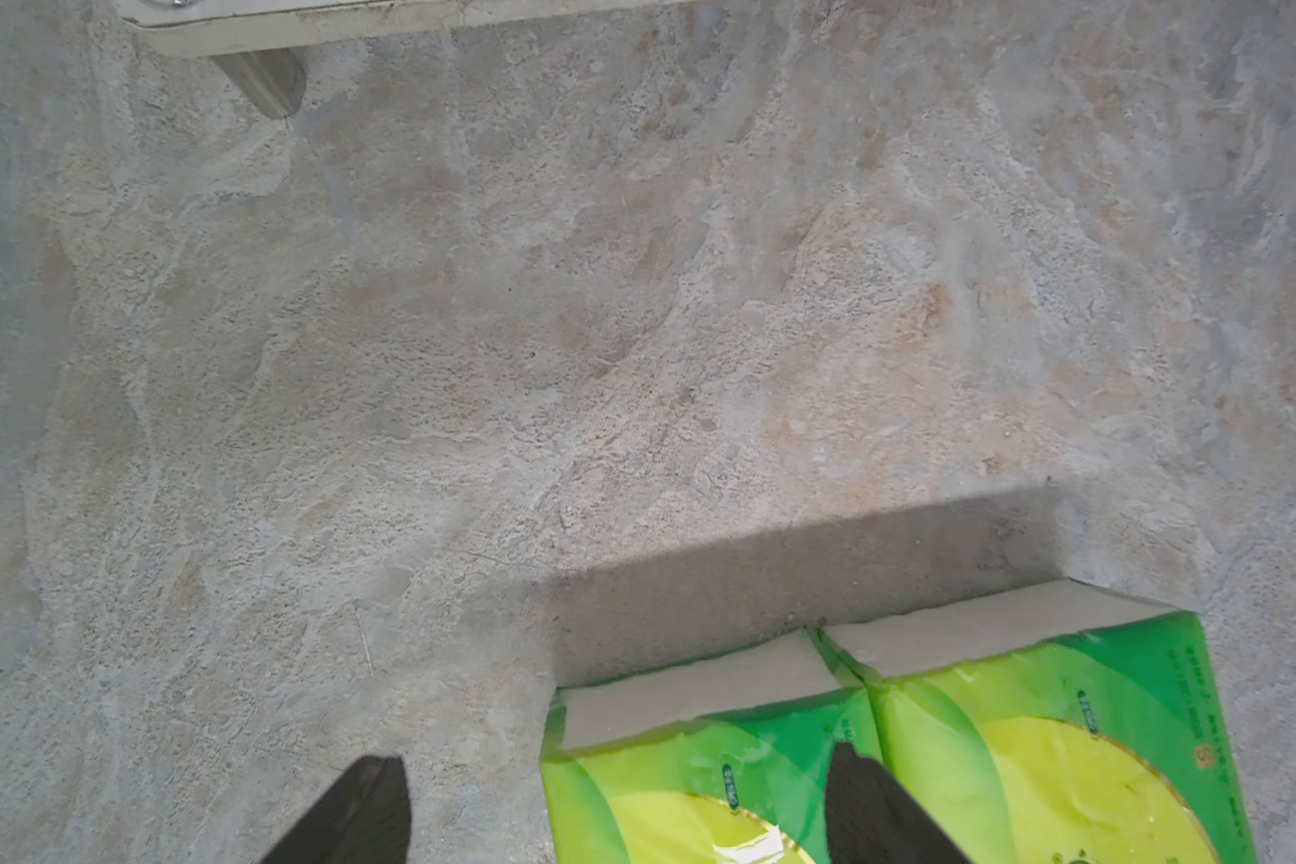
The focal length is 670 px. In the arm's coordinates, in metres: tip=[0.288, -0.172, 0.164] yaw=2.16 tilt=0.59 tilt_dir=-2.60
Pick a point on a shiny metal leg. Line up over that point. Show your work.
Shiny metal leg: at (270, 76)
Going straight down, the gripper lands at: (612, 590)
Offset right in the picture ≈ -0.123 m
Offset up in the picture ≈ 0.172 m
Picture right, in the arm's axes = (cos(yaw), sin(yaw)) = (cos(2.16), sin(2.16)) = (-0.556, 0.831)
Picture up, in the arm's axes = (-sin(yaw), cos(yaw)) = (-0.831, -0.556)
Move = offset right · picture right + offset up · picture up = -0.123 · (-0.556, 0.831) + 0.172 · (-0.831, -0.556) = (-0.075, -0.198) m
Target = tip + move = (0.288, -0.172) + (-0.075, -0.198) = (0.213, -0.370) m
Distance to move = √((-0.075)² + (-0.198)²) = 0.212 m
Lined up already (within 0.02 m)? 0.212 ≥ 0.02, so no
